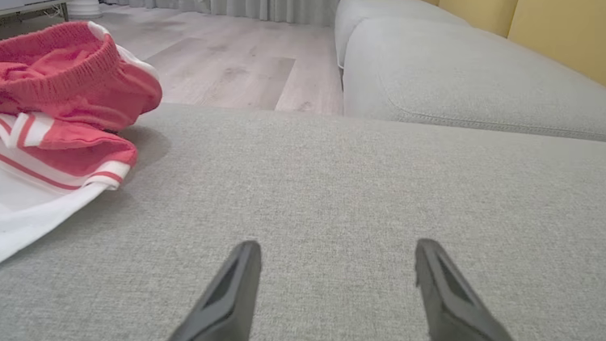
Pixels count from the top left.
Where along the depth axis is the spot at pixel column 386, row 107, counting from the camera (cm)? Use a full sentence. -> The spot at pixel column 386, row 107 sits 68.9 cm from the camera.
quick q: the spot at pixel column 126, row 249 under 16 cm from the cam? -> No.
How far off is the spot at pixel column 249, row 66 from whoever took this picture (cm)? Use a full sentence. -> The spot at pixel column 249, row 66 lies at roughly 216.8 cm from the camera.
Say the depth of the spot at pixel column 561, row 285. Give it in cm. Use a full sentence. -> The spot at pixel column 561, row 285 has a depth from the camera of 20.6 cm.
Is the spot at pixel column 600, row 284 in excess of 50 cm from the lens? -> No.
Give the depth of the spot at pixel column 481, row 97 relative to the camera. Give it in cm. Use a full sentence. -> The estimated depth of the spot at pixel column 481, row 97 from the camera is 66.4 cm.
